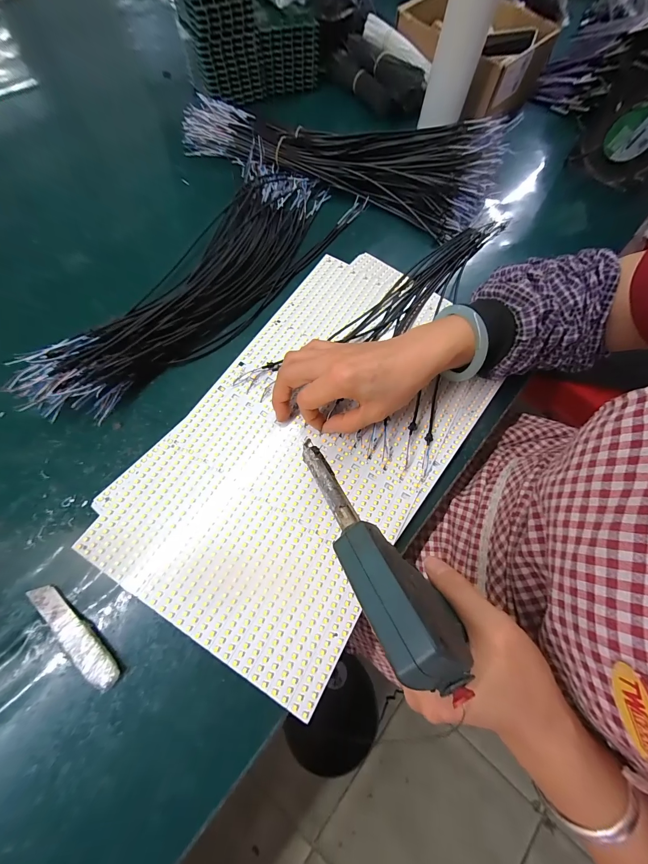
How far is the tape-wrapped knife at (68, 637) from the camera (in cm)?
25.4
